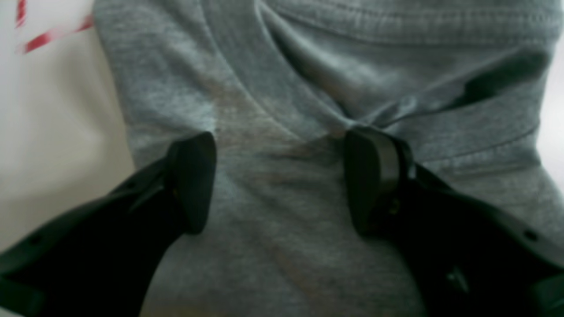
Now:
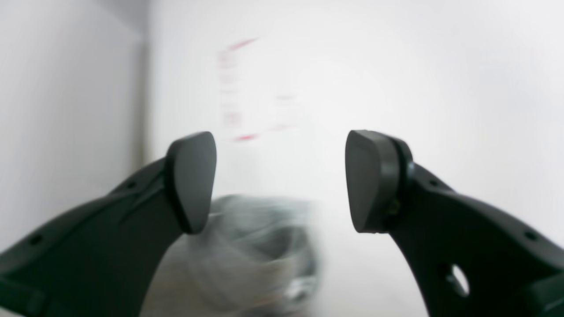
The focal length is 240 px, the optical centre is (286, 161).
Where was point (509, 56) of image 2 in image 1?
out of view
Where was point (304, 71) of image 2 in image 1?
out of view
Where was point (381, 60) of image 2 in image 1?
out of view
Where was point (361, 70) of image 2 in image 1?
out of view
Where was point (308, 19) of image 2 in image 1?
out of view
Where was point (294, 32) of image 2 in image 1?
out of view
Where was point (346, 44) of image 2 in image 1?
out of view
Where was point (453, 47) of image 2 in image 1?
out of view
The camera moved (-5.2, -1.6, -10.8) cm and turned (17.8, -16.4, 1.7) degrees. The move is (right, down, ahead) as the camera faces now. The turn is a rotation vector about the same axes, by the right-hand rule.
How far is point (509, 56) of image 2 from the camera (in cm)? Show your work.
In image 1: out of view, so can't triangulate
Depth by eye ≈ 21.2 cm
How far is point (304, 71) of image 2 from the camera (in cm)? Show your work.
In image 1: out of view, so can't triangulate
Depth by eye ≈ 29.1 cm
